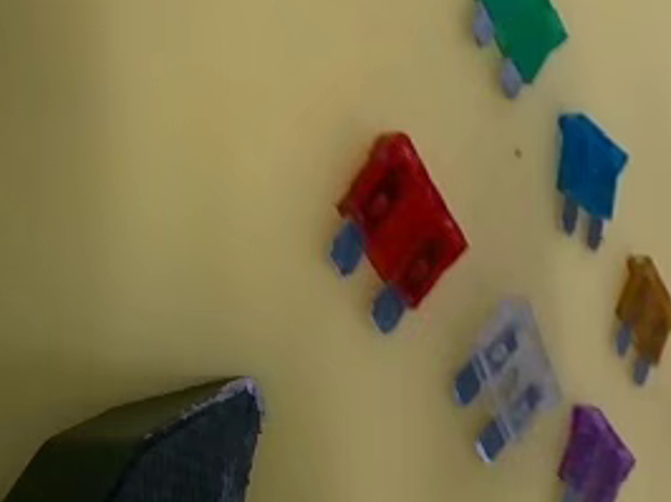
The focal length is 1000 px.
camera-nearest of pixel (x=41, y=190) and pixel (x=296, y=102): pixel (x=41, y=190)
pixel (x=177, y=160) camera range: 100 mm
depth of pixel (x=500, y=238): 144 mm
camera range to pixel (x=109, y=69): 95 mm
